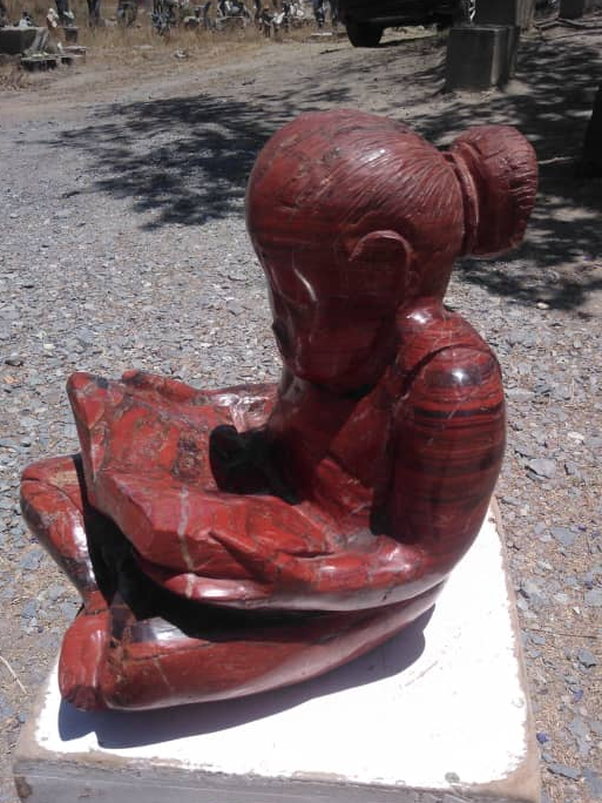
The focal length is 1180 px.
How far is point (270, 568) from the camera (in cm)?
94.8
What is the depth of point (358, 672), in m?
1.099
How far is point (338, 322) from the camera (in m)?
0.970
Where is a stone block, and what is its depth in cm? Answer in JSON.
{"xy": [324, 723], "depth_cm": 105.2}
